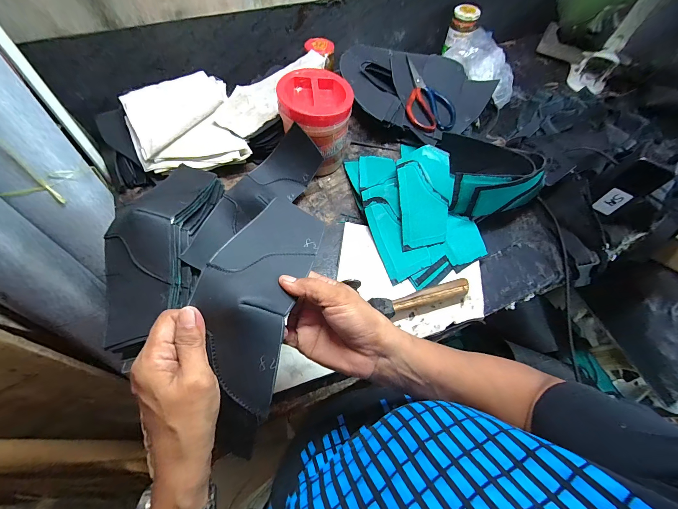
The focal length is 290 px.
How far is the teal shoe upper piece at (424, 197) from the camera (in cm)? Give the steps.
Opposite edges: (423, 145), (431, 245)
Physical size ≈ 16.7 cm
Size in pixels = √((431 − 423)² + (245 − 145)²) = 100 px
Distance = focal length × physical size ÷ size in pixels = 290 × 16.7 ÷ 100 = 48.4 cm
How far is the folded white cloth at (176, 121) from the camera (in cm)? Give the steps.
Opposite edges: (127, 126), (228, 98)
Physical size ≈ 19.6 cm
Size in pixels = √((228 − 127)² + (126 − 98)²) = 105 px
Distance = focal length × physical size ÷ size in pixels = 290 × 19.6 ÷ 105 = 54.1 cm
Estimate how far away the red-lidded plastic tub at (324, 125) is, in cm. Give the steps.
Opposite edges: (316, 68), (316, 176)
Physical size ≈ 19.2 cm
Size in pixels = 176 − 68 = 108 px
Distance = focal length × physical size ÷ size in pixels = 290 × 19.2 ÷ 108 = 51.6 cm
